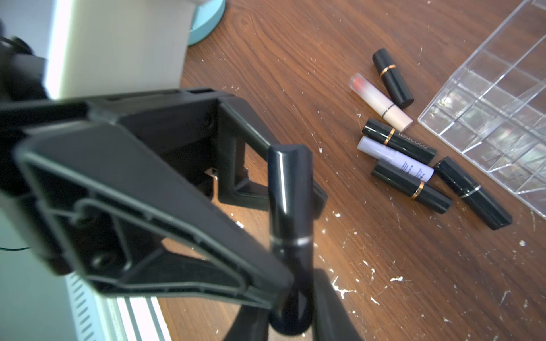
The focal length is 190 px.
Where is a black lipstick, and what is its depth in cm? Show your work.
Location: (291, 207)
Edges: (270, 240), (313, 239)
Apparent size = sqrt((313 - 270)**2 + (240 - 239)**2) = 43 px
Actual size ~ 2.0 cm
Distance from the camera = focal length * actual size / apparent size = 190 * 2.0 / 43 = 8.8 cm
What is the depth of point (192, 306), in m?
0.244
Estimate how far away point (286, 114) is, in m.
0.290
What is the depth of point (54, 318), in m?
0.284
